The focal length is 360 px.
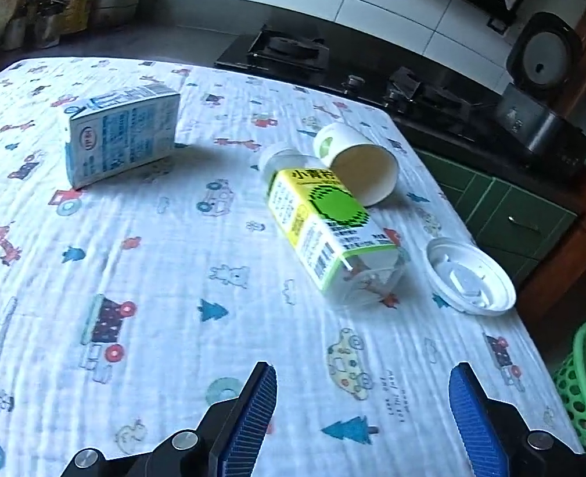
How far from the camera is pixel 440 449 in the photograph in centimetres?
17.0

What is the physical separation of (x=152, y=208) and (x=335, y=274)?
155 millimetres

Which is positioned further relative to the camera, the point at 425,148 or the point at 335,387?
the point at 425,148

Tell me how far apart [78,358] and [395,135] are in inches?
21.77

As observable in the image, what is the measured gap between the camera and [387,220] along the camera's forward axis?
1.143ft

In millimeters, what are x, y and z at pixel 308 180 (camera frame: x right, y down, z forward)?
(11, -44, 273)

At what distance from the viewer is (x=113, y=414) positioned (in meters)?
0.147

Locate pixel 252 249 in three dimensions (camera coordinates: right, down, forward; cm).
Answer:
(-3.0, 0.8, 26.4)

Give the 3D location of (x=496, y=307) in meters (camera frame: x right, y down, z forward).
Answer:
(0.178, 0.059, 0.275)

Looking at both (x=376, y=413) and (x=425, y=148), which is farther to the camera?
(x=425, y=148)

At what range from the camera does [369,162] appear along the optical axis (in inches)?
12.85

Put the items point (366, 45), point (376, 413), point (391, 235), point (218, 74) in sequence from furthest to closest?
1. point (366, 45)
2. point (218, 74)
3. point (391, 235)
4. point (376, 413)

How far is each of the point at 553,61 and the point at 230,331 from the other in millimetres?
1278

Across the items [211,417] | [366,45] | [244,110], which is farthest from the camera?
[366,45]

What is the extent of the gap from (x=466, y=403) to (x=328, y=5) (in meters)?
1.199

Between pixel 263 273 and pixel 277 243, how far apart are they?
3.6 centimetres

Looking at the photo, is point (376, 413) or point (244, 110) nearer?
point (376, 413)

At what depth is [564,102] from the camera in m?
0.995

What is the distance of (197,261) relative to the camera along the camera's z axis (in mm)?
241

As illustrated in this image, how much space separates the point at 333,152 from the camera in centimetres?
32.2

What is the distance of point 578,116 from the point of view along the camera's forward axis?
95.0cm

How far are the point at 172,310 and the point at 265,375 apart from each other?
11.8cm

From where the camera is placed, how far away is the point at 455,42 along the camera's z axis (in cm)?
103.4
